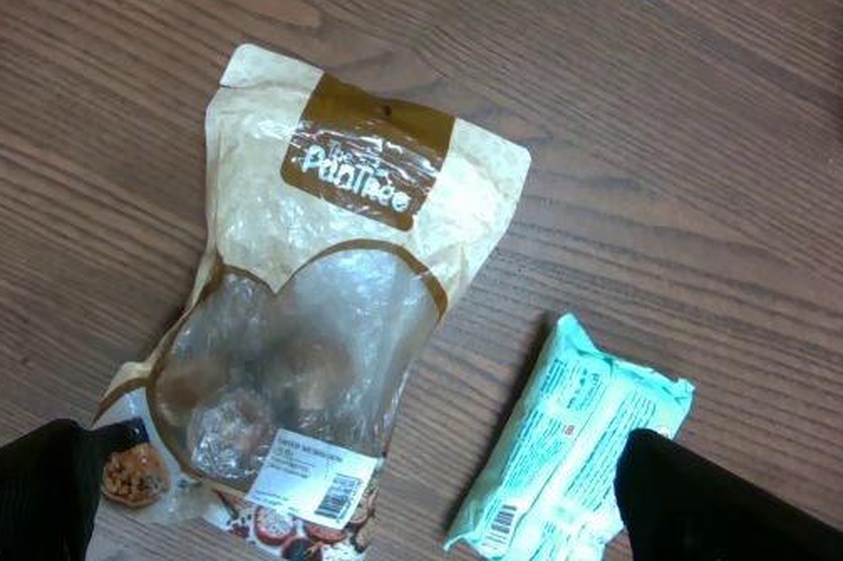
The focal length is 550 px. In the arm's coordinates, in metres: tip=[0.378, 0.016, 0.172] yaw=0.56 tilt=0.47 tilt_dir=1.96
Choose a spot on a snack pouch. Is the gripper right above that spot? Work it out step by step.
Snack pouch: at (364, 190)
Going straight down, the gripper lands at: (322, 339)
Offset right in the image ≈ 0.019 m
Offset up in the image ≈ 0.068 m
Image right, in the arm's axes = (cos(yaw), sin(yaw)) = (cos(0.56), sin(0.56)) = (0.847, 0.531)
Image up, in the arm's axes = (-sin(yaw), cos(yaw)) = (-0.531, 0.847)
Move = offset right * image right + offset up * image up = 0.019 * (0.847, 0.531) + 0.068 * (-0.531, 0.847) = (-0.020, 0.068) m
Goal = tip + move = (0.378, 0.016) + (-0.020, 0.068) = (0.358, 0.084) m
Distance to move = sqrt((-0.020)^2 + 0.068^2) = 0.071 m
Lined up (within 0.02 m)? 0.071 >= 0.02, so no
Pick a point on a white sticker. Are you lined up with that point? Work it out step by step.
White sticker: at (312, 478)
Going straight down, the gripper lands at: (322, 339)
Offset right in the image ≈ -0.004 m
Offset up in the image ≈ -0.059 m
Image right, in the arm's axes = (cos(yaw), sin(yaw)) = (cos(0.56), sin(0.56)) = (0.847, 0.531)
Image up, in the arm's axes = (-sin(yaw), cos(yaw)) = (-0.531, 0.847)
Move = offset right * image right + offset up * image up = -0.004 * (0.847, 0.531) + (-0.059) * (-0.531, 0.847) = (0.028, -0.052) m
Goal = tip + move = (0.378, 0.016) + (0.028, -0.052) = (0.406, -0.036) m
Distance to move = sqrt(0.028^2 + (-0.052)^2) = 0.059 m
Lined up (within 0.02 m)? 0.059 >= 0.02, so no
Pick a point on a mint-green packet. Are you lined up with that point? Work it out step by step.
Mint-green packet: at (540, 513)
Going straight down, the gripper lands at: (322, 339)
Offset right in the image ≈ 0.107 m
Offset up in the image ≈ -0.086 m
Image right, in the arm's axes = (cos(yaw), sin(yaw)) = (cos(0.56), sin(0.56)) = (0.847, 0.531)
Image up, in the arm's axes = (-sin(yaw), cos(yaw)) = (-0.531, 0.847)
Move = offset right * image right + offset up * image up = 0.107 * (0.847, 0.531) + (-0.086) * (-0.531, 0.847) = (0.136, -0.016) m
Goal = tip + move = (0.378, 0.016) + (0.136, -0.016) = (0.514, 0.000) m
Distance to move = sqrt(0.136^2 + (-0.016)^2) = 0.137 m
Lined up (within 0.02 m)? 0.137 >= 0.02, so no
